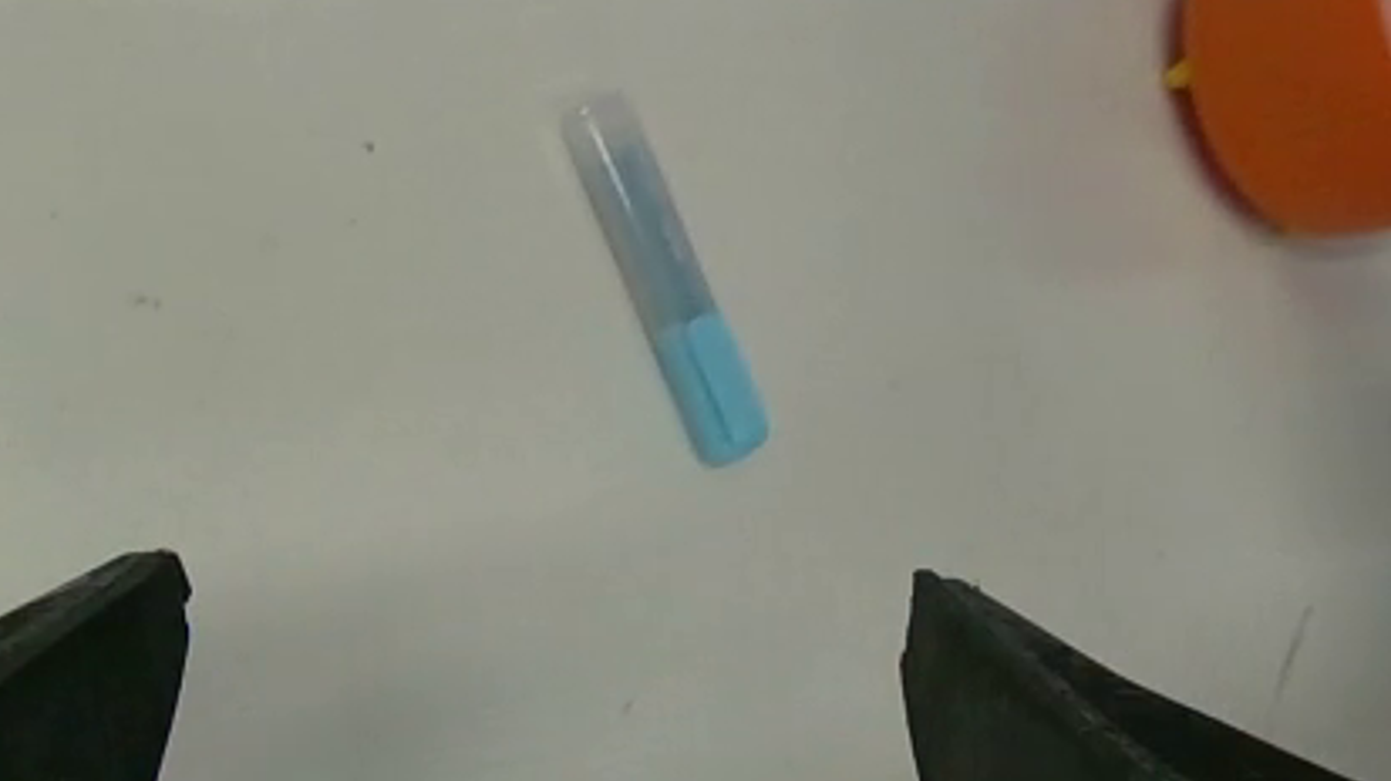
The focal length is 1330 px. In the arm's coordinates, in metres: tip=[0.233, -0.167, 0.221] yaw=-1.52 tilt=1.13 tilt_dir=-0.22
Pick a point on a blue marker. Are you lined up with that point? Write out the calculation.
Blue marker: at (665, 274)
Spot straight below the gripper: (153, 635)
Offset right in the picture: about 0.142 m
Offset up in the picture: about 0.112 m
Picture right, in the arm's axes = (cos(yaw), sin(yaw)) = (cos(-1.52), sin(-1.52)) = (0.051, -0.999)
Picture up, in the arm's axes = (-sin(yaw), cos(yaw)) = (0.999, 0.051)
Move = offset right * picture right + offset up * picture up = 0.142 * (0.051, -0.999) + 0.112 * (0.999, 0.051) = (0.119, -0.136) m
Target = tip + move = (0.233, -0.167) + (0.119, -0.136) = (0.352, -0.303) m
Length of the move = sqrt(0.119^2 + (-0.136)^2) = 0.181 m
Lined up (within 0.02 m)? 0.181 >= 0.02, so no
